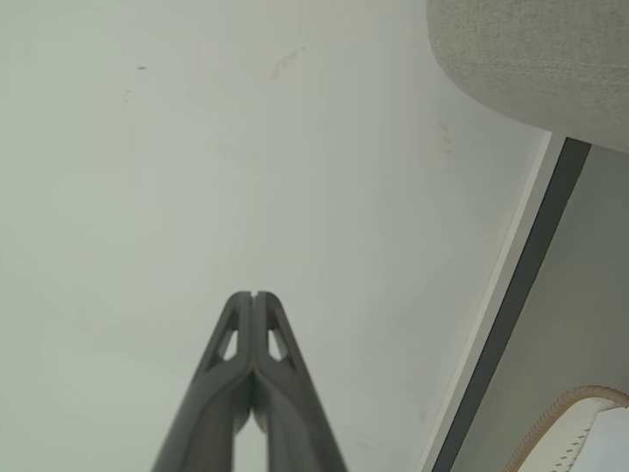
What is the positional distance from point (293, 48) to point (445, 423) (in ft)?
2.257

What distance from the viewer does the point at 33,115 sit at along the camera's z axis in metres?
0.475

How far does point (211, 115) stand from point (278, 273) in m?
0.235

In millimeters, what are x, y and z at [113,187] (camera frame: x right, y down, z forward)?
(-259, -64, 526)

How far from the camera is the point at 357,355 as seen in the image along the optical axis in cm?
70.5

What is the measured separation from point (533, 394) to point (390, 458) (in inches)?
12.01

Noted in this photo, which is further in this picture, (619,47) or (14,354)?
(14,354)

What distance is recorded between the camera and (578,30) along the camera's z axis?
231mm

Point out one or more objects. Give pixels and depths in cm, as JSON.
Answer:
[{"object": "seat", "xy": [616, 36], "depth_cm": 21.1}, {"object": "basket", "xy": [539, 471], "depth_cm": 49.8}]

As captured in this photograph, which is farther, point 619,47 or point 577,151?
point 577,151

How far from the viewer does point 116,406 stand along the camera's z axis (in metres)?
0.651

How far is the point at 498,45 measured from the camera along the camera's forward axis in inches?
11.72

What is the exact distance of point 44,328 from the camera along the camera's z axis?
0.574m

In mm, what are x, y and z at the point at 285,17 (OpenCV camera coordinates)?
(-34, -245, 499)

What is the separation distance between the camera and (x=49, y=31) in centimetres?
44.9

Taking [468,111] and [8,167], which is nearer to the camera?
[8,167]

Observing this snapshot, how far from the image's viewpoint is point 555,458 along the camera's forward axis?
0.489 meters

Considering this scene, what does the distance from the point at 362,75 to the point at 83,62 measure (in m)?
0.326
